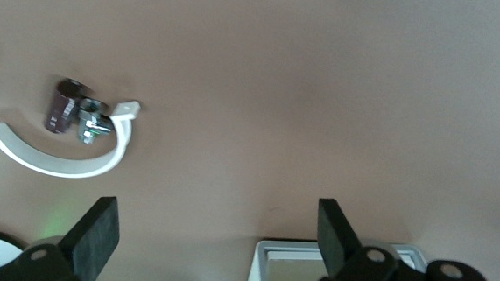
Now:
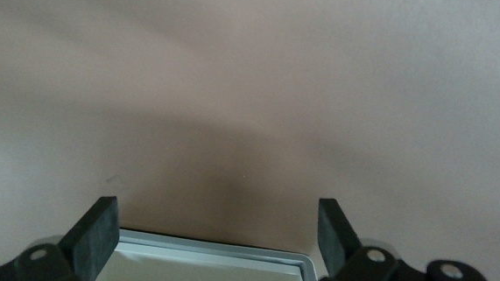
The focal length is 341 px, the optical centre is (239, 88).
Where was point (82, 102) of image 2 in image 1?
[266, 163]
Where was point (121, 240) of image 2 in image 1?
[276, 249]
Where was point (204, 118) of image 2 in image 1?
[359, 166]
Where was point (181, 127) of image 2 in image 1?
[340, 173]
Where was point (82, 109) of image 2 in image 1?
[264, 167]
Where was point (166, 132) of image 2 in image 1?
[327, 177]
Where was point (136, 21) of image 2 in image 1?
[324, 109]
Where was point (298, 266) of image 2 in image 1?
[408, 255]
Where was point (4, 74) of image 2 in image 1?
[207, 149]
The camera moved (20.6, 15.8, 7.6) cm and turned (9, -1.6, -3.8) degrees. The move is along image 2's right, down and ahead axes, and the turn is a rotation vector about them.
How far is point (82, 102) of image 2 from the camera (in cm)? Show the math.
Same point in image 1: (266, 163)
Lens distortion: small
Corrected for the turn = (266, 163) rotated by (-9, 1.6, 3.8) degrees = (270, 224)
Shift in x = 270 - 82 = 188 px
Pixels from centre = 270 - 239 = 31 px
Depth = (focal length * move right - pixels from centre * move ahead) / shift = (341 * 20.6 - 31 * 7.6) / 188 = (7024.6 - 235.6) / 188 = 6789 / 188 = 36.1 cm
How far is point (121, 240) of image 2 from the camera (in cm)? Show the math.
Same point in image 1: (276, 249)
Lens distortion: small
Corrected for the turn = (276, 249) rotated by (-9, 1.6, 3.8) degrees = (276, 324)
Shift in x = 276 - 121 = 155 px
Pixels from centre = 276 - 239 = 37 px
Depth = (focal length * move right - pixels from centre * move ahead) / shift = (341 * 20.6 - 37 * 7.6) / 155 = (7024.6 - 281.2) / 155 = 6743.4 / 155 = 43.5 cm
